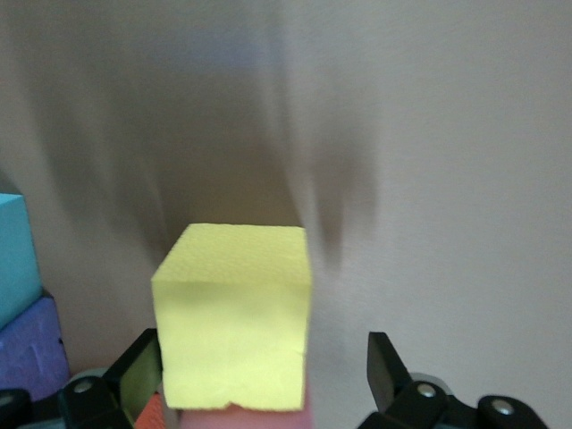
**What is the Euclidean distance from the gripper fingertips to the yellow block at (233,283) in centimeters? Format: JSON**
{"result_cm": 5.8}

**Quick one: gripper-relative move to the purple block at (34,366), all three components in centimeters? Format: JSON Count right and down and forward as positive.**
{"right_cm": -12.3, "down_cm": 1.7, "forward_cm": 1.4}

